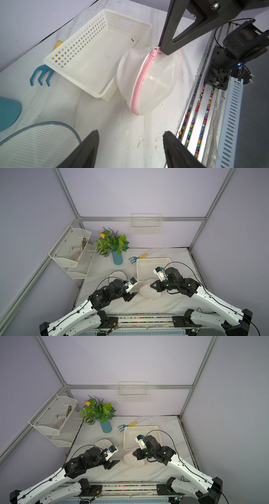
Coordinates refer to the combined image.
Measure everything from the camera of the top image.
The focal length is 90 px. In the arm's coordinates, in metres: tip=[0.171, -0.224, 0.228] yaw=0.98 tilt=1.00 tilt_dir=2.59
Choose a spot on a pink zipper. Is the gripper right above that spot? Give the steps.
Pink zipper: at (139, 78)
Where the gripper would land: (136, 139)
Offset right in the image ≈ 0.010 m
Offset up in the image ≈ 0.071 m
Image right, in the arm's axes = (cos(yaw), sin(yaw)) = (cos(0.98), sin(0.98)) = (0.557, 0.830)
Image up, in the arm's axes = (-sin(yaw), cos(yaw)) = (-0.830, 0.557)
Move = offset right × image right + offset up × image up = 0.010 × (0.557, 0.830) + 0.071 × (-0.830, 0.557) = (-0.053, 0.048) m
Target = tip + move = (0.171, -0.224) + (-0.053, 0.048) = (0.118, -0.176) m
Distance to move = √((-0.053)² + 0.048²) = 0.072 m
Lined up (within 0.02 m)? 0.072 ≥ 0.02, so no
